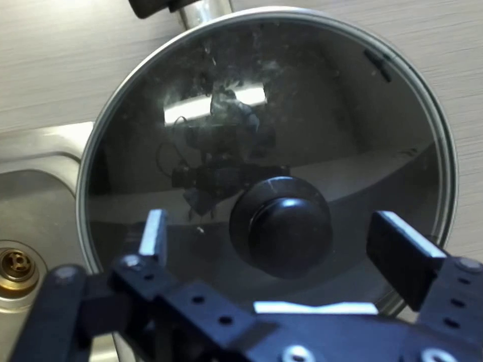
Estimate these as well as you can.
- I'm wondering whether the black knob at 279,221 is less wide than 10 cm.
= Yes.
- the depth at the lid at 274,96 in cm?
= 22
